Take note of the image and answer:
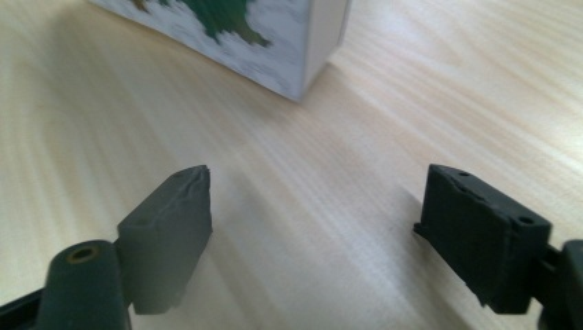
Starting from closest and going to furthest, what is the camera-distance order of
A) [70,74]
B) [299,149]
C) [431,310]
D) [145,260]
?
1. [145,260]
2. [431,310]
3. [299,149]
4. [70,74]

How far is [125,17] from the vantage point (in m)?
0.167

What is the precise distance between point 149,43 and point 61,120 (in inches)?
2.26

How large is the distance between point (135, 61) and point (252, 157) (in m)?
0.086

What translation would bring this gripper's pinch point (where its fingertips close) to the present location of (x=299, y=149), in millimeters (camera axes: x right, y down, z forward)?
(-5, -15, 8)

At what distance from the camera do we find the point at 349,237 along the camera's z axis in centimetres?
10.2

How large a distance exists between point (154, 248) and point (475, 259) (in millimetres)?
71

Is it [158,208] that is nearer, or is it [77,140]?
[158,208]

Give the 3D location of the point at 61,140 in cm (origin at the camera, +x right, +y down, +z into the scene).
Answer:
(-9.8, -1.1, 12.7)

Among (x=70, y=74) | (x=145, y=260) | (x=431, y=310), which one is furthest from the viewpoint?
(x=70, y=74)

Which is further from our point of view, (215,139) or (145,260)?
(215,139)

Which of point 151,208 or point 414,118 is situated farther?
point 414,118

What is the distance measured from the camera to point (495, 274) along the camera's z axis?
0.202 feet

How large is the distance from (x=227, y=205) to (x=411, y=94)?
3.65 inches

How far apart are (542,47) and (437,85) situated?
6.0cm

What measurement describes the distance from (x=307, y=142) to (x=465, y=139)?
0.064m

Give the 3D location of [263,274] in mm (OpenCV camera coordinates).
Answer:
(-9, 35, 97)

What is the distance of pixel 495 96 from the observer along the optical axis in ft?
0.425

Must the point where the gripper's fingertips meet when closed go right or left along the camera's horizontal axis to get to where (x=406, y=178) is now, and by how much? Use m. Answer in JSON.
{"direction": "right", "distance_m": 0.035}

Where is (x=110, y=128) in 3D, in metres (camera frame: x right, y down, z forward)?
(-0.078, -0.016, 0.129)

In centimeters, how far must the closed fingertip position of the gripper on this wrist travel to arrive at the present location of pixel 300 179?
0.6

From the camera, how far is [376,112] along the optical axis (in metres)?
0.128

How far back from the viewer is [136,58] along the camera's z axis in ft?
0.494

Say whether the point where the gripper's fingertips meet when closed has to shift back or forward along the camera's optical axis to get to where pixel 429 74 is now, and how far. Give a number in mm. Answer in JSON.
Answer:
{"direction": "forward", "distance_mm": 25}

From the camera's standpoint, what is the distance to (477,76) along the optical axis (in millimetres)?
136

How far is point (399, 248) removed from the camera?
0.100 m

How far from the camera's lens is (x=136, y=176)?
117 mm
